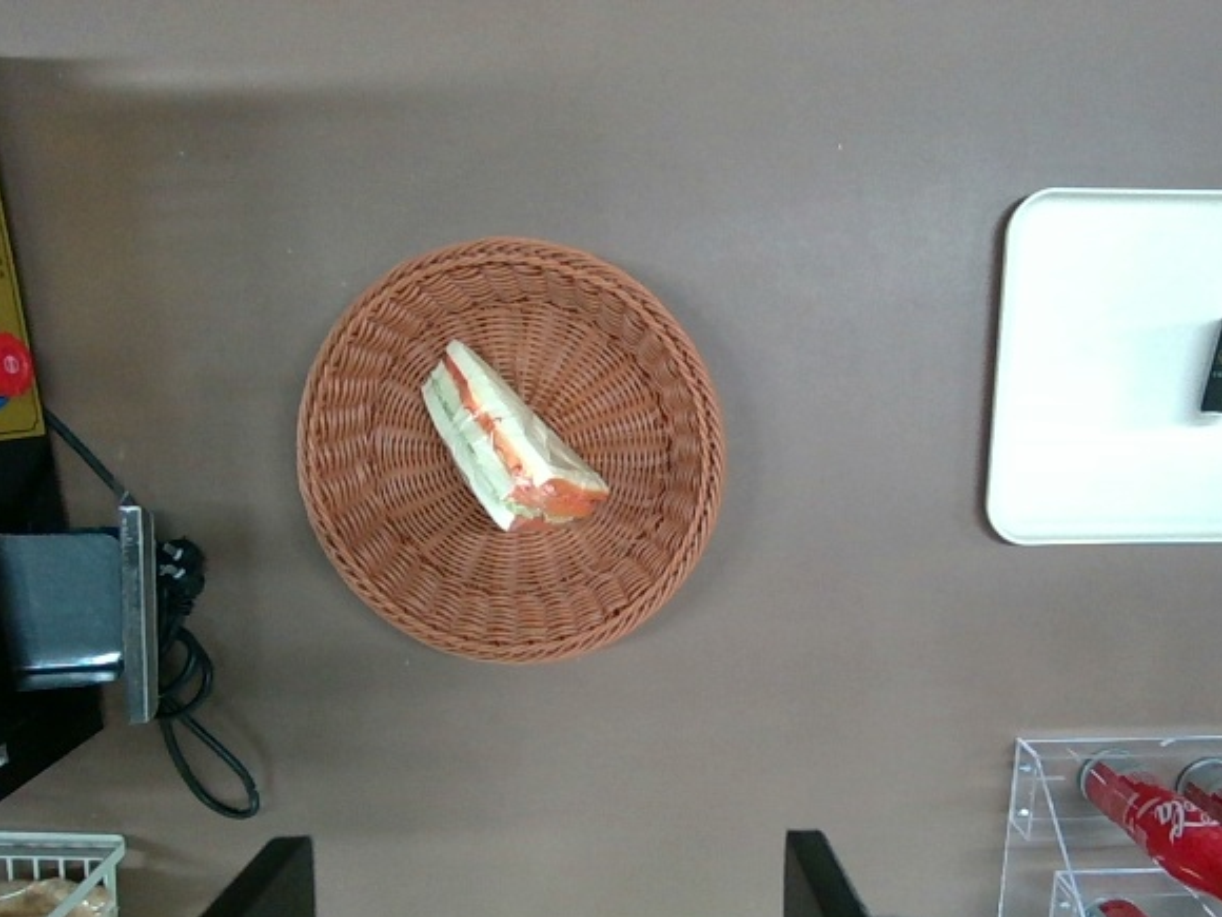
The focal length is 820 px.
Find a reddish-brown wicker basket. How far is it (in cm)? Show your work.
Pixel: (584, 342)
Opposite edges: (300, 450), (723, 450)
Size in pixels = 723 - 300 = 423 px
Actual size ≈ 28.8 cm
Depth = focal length · actual size / size in pixels = 820 · 28.8 / 423 = 55.8 cm
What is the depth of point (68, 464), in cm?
60.4
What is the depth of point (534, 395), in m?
0.593
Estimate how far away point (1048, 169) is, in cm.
59.8
